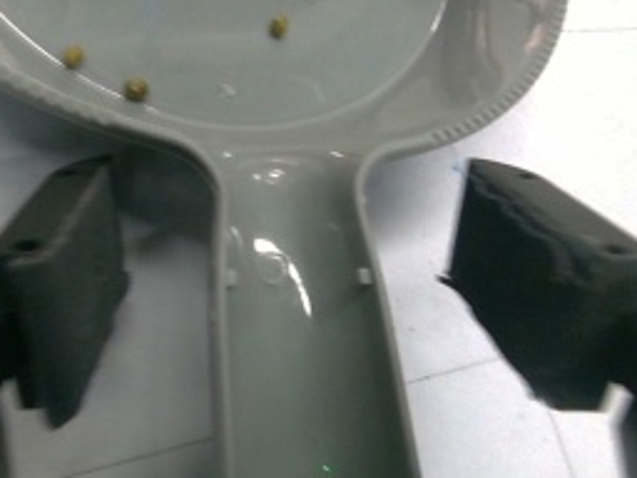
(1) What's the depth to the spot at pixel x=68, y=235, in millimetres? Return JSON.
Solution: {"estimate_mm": 69}
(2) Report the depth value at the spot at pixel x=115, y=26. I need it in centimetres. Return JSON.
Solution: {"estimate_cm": 11.2}
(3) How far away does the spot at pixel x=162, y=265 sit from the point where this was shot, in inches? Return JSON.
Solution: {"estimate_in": 4.4}
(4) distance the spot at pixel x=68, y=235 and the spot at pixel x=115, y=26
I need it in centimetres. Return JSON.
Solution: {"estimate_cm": 6.3}
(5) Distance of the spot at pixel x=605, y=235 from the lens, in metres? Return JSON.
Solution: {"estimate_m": 0.076}
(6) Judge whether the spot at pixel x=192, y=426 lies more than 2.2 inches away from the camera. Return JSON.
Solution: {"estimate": true}
